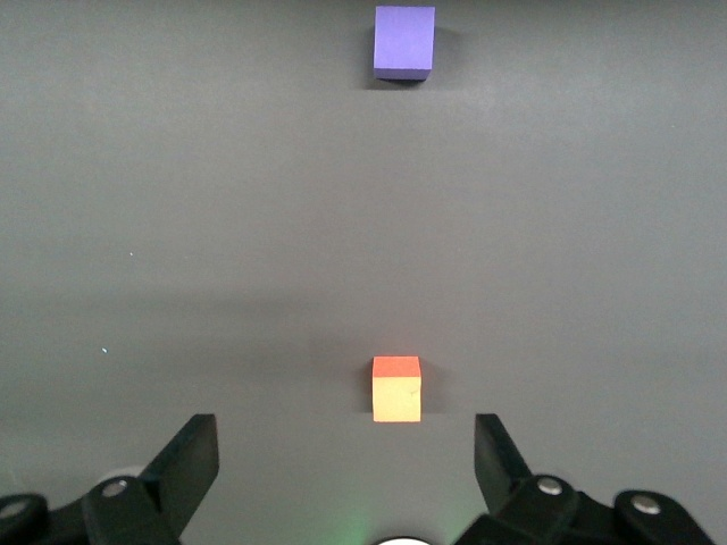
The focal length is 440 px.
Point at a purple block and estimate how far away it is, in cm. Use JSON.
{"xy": [404, 28], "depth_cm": 44.7}
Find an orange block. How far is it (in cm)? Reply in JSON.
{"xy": [398, 374], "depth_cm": 55.2}
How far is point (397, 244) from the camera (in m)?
0.560
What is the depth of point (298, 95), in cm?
52.2
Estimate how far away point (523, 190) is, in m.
0.536
